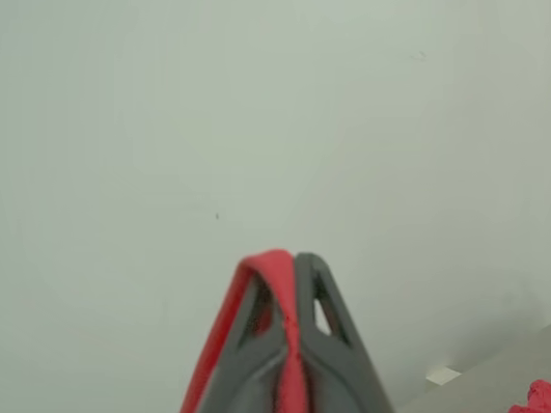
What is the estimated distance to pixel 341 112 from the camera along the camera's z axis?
2.689 ft

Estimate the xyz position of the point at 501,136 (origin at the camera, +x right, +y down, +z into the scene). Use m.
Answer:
(0.508, -0.157, 1.133)

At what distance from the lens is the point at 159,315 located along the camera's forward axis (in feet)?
2.180

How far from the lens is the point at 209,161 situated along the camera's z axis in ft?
2.238

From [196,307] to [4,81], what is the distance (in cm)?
36.5

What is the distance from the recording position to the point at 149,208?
2.091 ft

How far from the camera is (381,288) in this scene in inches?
37.35

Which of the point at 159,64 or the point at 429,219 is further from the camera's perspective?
the point at 429,219

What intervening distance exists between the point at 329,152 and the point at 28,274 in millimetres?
472

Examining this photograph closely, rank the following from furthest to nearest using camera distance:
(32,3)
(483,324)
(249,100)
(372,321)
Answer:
(483,324) > (372,321) > (249,100) > (32,3)

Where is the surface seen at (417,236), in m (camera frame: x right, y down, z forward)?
(0.281, 0.058, 0.993)

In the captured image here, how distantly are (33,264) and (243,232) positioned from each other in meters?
0.284

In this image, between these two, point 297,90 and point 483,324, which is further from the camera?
point 483,324

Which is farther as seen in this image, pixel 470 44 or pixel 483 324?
pixel 483 324

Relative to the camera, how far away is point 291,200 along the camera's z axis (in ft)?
2.563

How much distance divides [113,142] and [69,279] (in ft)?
0.551

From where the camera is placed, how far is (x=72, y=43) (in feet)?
1.816

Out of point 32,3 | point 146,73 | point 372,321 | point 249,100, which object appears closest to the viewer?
point 32,3

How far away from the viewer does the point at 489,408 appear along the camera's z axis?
0.691 meters

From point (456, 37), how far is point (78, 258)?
0.795m

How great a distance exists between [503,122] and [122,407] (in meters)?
0.969

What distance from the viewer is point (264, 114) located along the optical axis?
2.382 feet

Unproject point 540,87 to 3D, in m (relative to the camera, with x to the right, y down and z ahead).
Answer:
(0.635, -0.285, 1.210)
